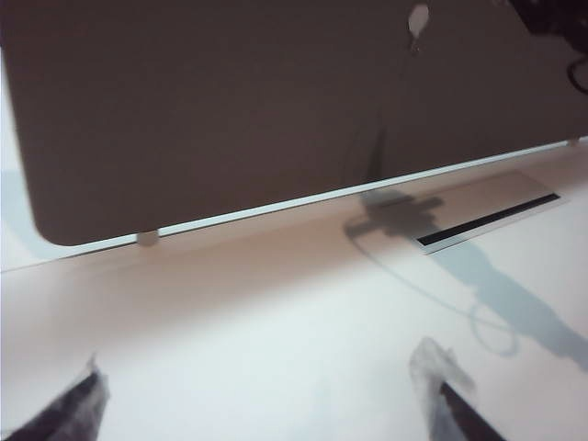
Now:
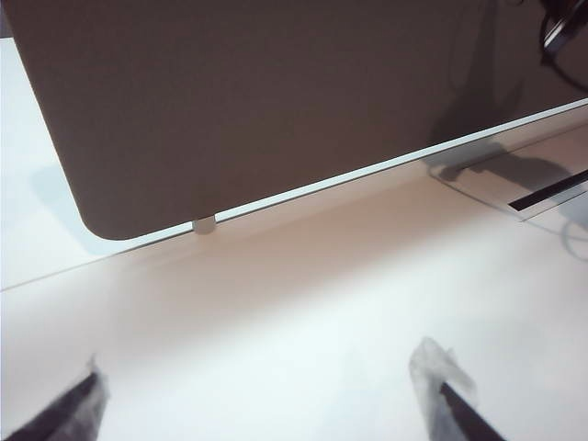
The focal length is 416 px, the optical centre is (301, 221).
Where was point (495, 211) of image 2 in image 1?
[405, 245]
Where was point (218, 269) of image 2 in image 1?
[158, 278]
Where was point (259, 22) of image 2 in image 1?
[214, 70]
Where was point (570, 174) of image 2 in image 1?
[470, 218]
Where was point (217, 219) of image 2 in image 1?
[160, 233]
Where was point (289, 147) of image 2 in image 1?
[233, 175]
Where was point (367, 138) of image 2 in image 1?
[301, 173]
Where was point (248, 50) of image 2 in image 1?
[203, 91]
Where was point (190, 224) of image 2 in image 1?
[134, 236]
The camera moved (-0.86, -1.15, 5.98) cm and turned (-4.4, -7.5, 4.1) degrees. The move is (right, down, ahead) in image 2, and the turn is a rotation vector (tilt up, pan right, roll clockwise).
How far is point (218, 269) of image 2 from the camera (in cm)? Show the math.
Match in image 1: (158, 278)
Lens distortion: small
Without the rotation = (158, 278) rotated by (4.4, 7.5, -4.1) degrees = (221, 252)
Shift in y = 252 - 269 = -17 px
Pixels from centre = 252 - 221 = 31 px
Depth = (focal length · move down - pixels from centre · move ahead) / shift = (416 · (-1.15) - 31 · 5.98) / (-17) = (-478.4 - 185.38) / (-17) = -663.78 / (-17) = 39.0 cm
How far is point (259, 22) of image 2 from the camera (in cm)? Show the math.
Match in image 1: (214, 70)
Lens distortion: small
Without the rotation = (214, 70) rotated by (4.4, 7.5, -4.1) degrees = (256, 41)
Shift in y = 41 - 22 = 19 px
Pixels from centre = 41 - 221 = -180 px
Depth = (focal length · move down - pixels from centre · move ahead) / shift = (416 · (-1.15) - (-180) · 5.98) / 19 = (-478.4 - (-1076.4)) / 19 = 598 / 19 = 31.5 cm
